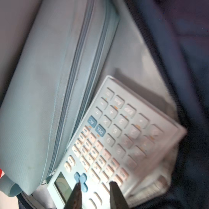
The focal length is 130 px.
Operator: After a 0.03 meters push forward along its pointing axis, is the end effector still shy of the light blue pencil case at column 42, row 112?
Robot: yes
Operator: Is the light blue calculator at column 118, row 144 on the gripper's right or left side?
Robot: right
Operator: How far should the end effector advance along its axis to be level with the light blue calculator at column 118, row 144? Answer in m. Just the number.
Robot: 0.038
